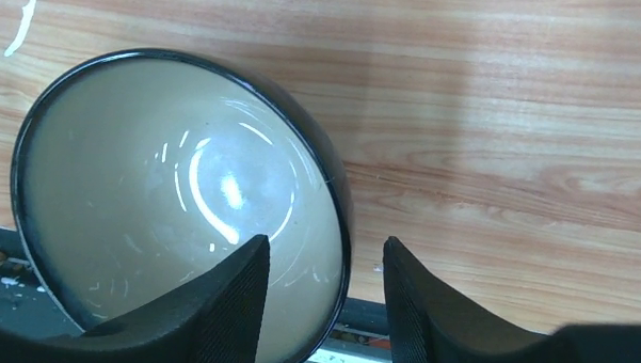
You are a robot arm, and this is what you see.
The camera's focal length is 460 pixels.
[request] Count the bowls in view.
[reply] There is one bowl in view.
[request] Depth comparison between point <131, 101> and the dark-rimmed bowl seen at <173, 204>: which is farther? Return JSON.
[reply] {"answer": "dark-rimmed bowl seen at <173, 204>"}
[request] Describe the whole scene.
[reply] A glossy bowl with a pale grey inside and a dark rim sits on the left side of a light brown wood-grain surface, with bright reflections shining inside it. Two dark, ridged gripper fingers reach in from the bottom, one in front of the bowl and the other just to the right of it. Beyond the edge of the surface, a dark, cluttered area shows along the bottom of the view.
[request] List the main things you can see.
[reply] A bowl, a wood-grain surface and two black gripper fingers are in view.
